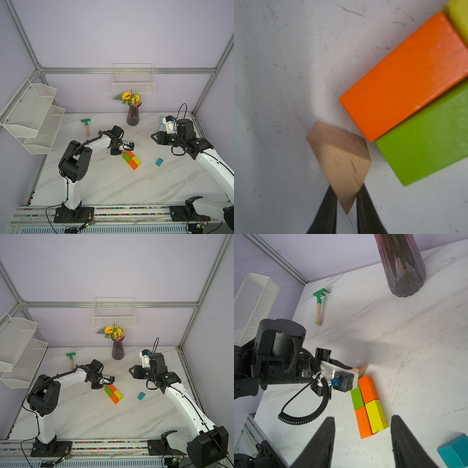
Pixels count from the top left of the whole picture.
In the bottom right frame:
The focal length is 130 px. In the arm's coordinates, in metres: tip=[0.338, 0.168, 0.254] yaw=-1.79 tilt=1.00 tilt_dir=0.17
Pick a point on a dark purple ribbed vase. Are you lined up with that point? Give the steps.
Dark purple ribbed vase: pixel (403, 264)
Where the gripper would land, going straight down: (418, 417)
Error right in the picture ≈ 0.033 m (measured in the arm's xy plane; from this camera angle, the point appears left of the landing spot)
Error up in the picture ≈ 0.299 m
Picture right, in the arm's axes = (cos(yaw), sin(yaw)) = (cos(-1.79), sin(-1.79)) = (-0.217, -0.976)
Picture up, in the arm's axes = (-sin(yaw), cos(yaw)) = (0.976, -0.217)
Move = error right × picture right + error up × picture up = 0.033 × (-0.217, -0.976) + 0.299 × (0.976, -0.217) = (0.285, -0.097) m
Target = tip + move = (0.338, 0.168) + (0.285, -0.097) = (0.623, 0.071) m
Length of the move = √(0.285² + (-0.097)²) = 0.301 m
Lined up (within 0.02 m)? 0.301 ≥ 0.02, so no
